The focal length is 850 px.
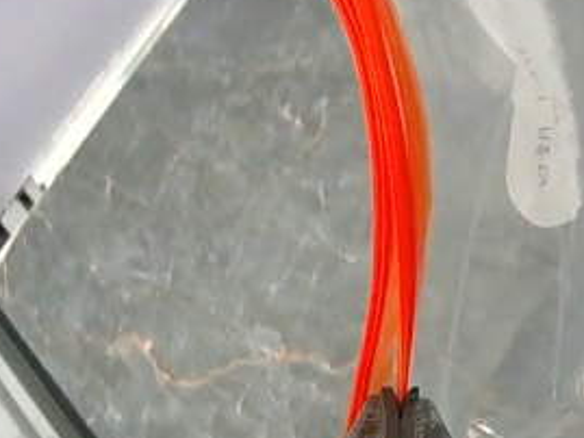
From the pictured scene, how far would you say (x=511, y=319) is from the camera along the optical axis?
409 millimetres

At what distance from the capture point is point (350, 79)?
507 mm

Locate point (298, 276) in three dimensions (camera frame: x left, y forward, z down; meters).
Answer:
(-0.005, 0.485, 0.033)

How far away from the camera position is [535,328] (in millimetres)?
401

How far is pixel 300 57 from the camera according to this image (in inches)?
20.95

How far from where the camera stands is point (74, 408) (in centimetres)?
54.4

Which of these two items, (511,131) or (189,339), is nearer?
(511,131)

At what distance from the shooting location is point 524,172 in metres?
0.431

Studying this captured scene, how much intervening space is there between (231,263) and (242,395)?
0.262 feet

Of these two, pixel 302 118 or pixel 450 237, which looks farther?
pixel 302 118

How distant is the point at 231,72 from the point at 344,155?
0.109 m

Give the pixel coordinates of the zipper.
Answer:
(372, 59)

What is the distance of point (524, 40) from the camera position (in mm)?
455

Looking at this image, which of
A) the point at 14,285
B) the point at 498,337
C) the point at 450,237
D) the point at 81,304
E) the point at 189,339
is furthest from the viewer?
the point at 14,285

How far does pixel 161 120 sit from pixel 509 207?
25.1 cm

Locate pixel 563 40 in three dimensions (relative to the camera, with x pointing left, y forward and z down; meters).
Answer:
(-0.143, 0.443, -0.095)

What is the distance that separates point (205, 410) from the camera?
19.34 inches

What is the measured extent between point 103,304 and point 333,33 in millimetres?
222
